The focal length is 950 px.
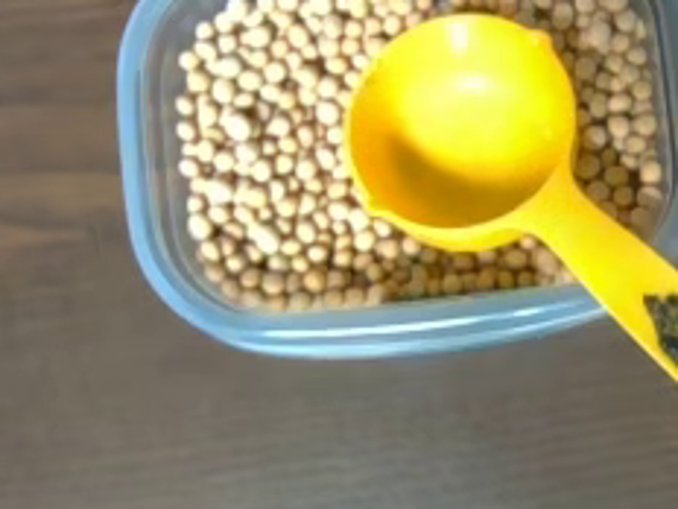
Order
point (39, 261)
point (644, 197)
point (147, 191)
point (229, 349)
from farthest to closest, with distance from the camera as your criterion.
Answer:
point (39, 261), point (229, 349), point (147, 191), point (644, 197)

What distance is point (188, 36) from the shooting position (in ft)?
0.967

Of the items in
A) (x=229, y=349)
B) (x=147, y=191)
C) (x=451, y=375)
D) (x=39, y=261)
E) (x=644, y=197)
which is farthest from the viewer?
(x=39, y=261)

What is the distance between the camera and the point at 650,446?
0.301 meters

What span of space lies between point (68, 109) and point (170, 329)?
0.087m

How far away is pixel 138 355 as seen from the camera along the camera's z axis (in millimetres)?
353

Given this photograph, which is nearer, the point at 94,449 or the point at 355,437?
the point at 355,437

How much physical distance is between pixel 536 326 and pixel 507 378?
0.072m

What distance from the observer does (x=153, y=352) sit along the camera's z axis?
0.352m

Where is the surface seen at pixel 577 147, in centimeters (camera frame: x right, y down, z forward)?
(6.9, -3.2, 27.4)

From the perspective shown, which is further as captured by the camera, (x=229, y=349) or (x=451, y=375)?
(x=229, y=349)

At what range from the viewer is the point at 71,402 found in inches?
14.07

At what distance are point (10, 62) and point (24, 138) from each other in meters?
0.028

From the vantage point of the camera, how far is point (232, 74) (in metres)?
0.294

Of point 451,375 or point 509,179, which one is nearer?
point 509,179

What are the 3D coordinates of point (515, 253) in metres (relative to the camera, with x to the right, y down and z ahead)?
(0.051, -0.001, 0.270)

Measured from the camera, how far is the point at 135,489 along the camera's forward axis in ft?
1.137

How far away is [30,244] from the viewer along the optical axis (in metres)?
0.370

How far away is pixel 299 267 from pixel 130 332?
0.095 metres

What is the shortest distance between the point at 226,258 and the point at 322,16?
76mm

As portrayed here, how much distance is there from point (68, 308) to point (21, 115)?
2.83 inches

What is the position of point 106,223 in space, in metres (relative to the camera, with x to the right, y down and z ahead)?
(-0.079, -0.010, 0.363)

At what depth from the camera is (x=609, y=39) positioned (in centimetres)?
27.1
